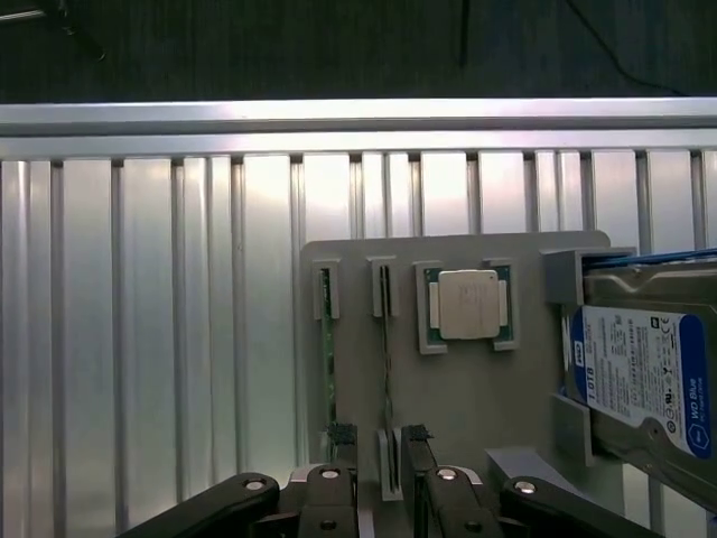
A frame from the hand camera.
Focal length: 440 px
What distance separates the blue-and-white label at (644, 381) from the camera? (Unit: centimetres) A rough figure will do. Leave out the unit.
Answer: 21
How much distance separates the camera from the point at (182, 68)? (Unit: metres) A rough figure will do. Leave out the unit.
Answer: 1.15
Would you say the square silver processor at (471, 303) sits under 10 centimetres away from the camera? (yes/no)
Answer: no
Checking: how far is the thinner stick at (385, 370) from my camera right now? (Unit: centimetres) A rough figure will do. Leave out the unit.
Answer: 28
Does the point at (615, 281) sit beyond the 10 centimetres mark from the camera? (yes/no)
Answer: yes
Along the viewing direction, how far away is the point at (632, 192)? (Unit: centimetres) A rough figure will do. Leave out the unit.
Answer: 31
